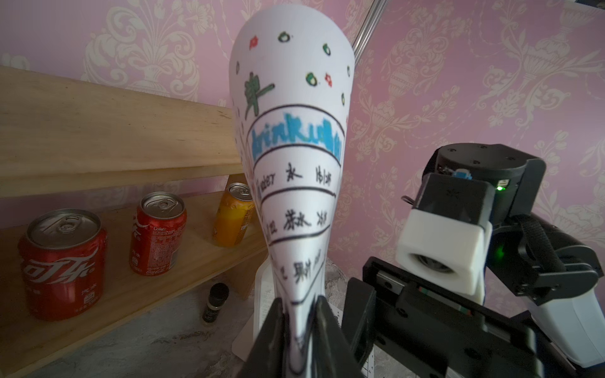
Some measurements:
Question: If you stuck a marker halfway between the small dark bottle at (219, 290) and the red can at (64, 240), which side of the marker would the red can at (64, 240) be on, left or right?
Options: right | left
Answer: left

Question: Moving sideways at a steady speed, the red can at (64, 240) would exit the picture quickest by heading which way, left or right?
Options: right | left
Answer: left

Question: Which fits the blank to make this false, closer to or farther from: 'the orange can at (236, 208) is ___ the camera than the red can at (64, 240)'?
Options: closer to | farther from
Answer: closer to

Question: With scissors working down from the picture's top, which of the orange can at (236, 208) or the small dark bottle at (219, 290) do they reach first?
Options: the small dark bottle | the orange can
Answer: the orange can

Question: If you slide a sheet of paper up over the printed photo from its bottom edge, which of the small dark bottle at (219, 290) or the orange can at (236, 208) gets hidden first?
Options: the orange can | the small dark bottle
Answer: the small dark bottle

